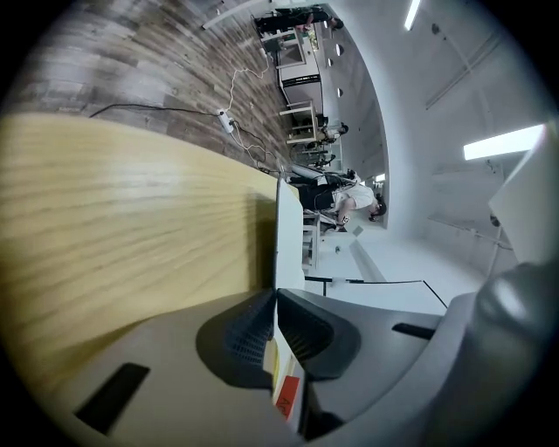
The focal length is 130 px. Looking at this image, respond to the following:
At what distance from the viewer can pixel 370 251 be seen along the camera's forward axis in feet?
5.872

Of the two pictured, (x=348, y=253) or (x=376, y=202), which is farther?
(x=348, y=253)

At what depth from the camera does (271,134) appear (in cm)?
205.9

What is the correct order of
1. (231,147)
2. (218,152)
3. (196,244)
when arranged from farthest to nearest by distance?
(231,147), (218,152), (196,244)

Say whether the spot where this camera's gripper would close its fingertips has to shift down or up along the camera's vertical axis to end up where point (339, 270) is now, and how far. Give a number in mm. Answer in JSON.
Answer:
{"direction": "down", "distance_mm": 602}

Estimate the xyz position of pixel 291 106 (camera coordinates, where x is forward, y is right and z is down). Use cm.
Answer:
(299.3, 38.2, -334.2)

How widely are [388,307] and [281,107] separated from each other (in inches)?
153.28

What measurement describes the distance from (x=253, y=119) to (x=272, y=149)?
2.357ft

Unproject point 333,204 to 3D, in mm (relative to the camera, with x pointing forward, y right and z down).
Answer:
(1417, 626, -214)

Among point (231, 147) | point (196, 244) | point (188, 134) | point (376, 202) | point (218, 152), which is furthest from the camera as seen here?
point (376, 202)

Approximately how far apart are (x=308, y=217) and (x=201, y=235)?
7.230 feet

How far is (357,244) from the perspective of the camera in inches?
86.64

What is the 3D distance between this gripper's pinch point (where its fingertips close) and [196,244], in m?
0.081

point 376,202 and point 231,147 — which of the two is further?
point 376,202

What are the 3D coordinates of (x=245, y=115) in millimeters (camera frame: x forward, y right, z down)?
(1315, -388, -1317)

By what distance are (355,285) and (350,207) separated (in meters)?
0.808

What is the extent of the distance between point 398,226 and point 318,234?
2.097 meters

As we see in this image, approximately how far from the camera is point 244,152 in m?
1.371

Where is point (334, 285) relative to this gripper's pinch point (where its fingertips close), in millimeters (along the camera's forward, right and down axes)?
(822, 440, 430)

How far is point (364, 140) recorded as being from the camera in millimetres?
3892

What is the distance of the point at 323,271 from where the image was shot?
1.711 m

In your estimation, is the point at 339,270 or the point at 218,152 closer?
the point at 218,152

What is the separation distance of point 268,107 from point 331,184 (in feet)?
6.125

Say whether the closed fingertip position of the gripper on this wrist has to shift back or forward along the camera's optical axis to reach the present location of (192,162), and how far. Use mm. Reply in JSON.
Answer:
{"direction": "back", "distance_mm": 51}

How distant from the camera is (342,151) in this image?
4313 millimetres

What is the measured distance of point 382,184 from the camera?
3262 millimetres

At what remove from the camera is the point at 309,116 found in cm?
342.3
